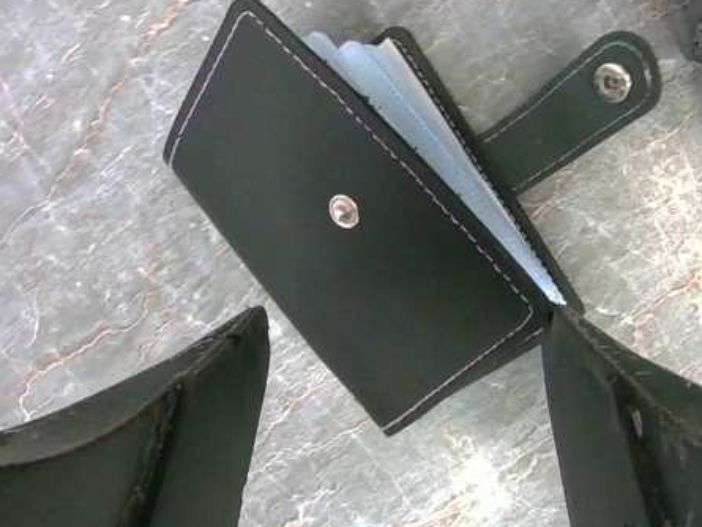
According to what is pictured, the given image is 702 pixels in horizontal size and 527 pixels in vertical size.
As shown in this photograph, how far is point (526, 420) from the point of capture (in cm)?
19.0

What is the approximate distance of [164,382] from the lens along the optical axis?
0.103m

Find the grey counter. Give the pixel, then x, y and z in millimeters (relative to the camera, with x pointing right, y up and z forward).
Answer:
(40, 56), at (-105, 71, 218)

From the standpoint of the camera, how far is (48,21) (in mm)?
216

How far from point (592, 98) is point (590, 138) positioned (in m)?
0.011

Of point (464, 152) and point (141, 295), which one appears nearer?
point (464, 152)

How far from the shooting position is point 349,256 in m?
0.156

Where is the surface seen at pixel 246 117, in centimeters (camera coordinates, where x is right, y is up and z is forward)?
(-2.6, 3.6, 15.6)

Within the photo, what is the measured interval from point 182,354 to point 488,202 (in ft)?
0.297

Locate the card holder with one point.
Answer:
[355, 276]

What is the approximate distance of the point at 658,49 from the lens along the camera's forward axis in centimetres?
16.5

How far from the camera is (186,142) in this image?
17.0 centimetres

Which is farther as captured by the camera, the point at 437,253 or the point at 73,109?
the point at 73,109

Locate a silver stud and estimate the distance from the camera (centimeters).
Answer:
[346, 212], 15.1 centimeters

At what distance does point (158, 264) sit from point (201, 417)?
12.1 cm

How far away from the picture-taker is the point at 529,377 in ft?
0.616

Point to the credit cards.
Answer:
(442, 142)

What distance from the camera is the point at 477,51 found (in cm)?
17.8

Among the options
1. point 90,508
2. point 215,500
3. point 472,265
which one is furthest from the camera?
point 472,265

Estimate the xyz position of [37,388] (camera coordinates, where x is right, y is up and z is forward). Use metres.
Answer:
(-0.114, -0.046, 0.238)

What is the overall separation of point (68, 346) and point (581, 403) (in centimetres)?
18.6
